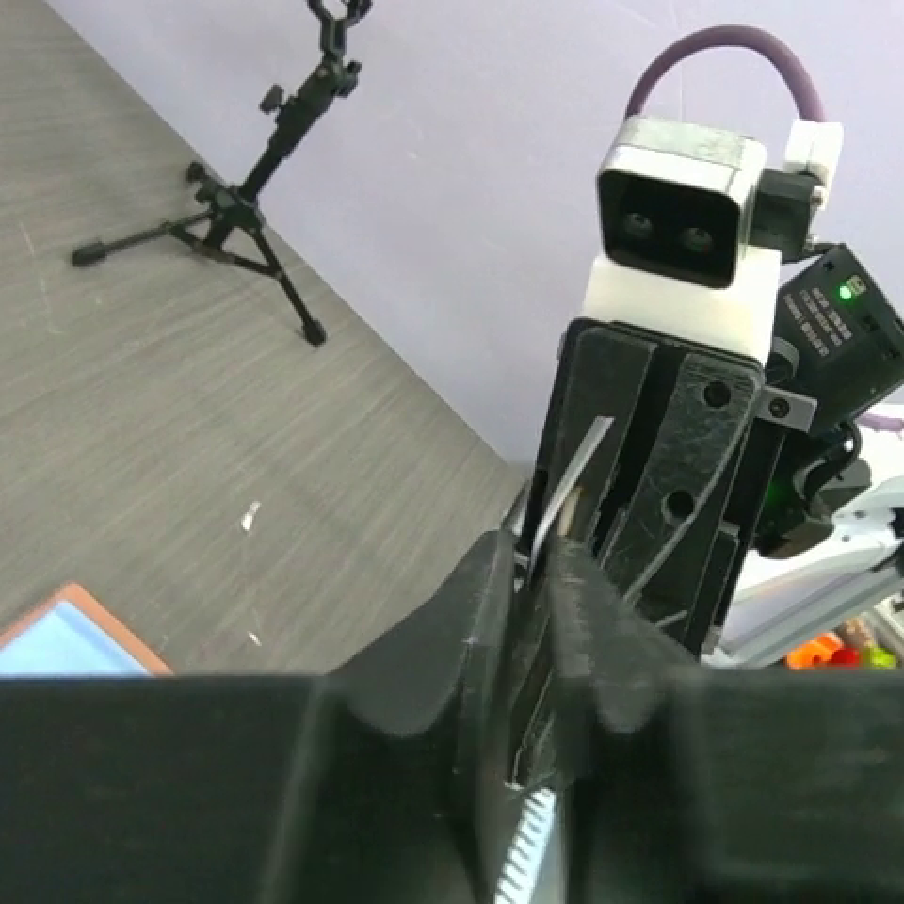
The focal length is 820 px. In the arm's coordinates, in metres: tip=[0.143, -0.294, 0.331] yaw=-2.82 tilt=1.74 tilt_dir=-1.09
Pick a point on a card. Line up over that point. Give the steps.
Card: at (573, 481)
Going straight down, the gripper lands: below the picture
Error right in the picture ≈ 0.033 m
Error up in the picture ≈ 0.067 m
Picture right, in the arm's axes = (cos(yaw), sin(yaw)) = (cos(-2.82), sin(-2.82)) = (-0.949, -0.316)
Picture up, in the arm's axes = (-sin(yaw), cos(yaw)) = (0.316, -0.949)
Move = error right · picture right + error up · picture up = 0.033 · (-0.949, -0.316) + 0.067 · (0.316, -0.949) = (-0.010, -0.074) m
Goal = tip + move = (0.143, -0.294) + (-0.010, -0.074) = (0.133, -0.368) m
Length of the move = √((-0.010)² + (-0.074)²) = 0.075 m
Already lined up (within 0.02 m)? 0.075 ≥ 0.02, so no
